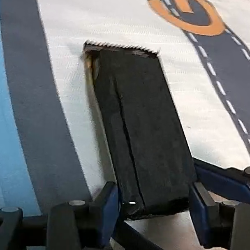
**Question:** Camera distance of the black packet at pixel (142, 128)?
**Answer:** 0.159 m

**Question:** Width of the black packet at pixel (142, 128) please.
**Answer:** 0.041 m

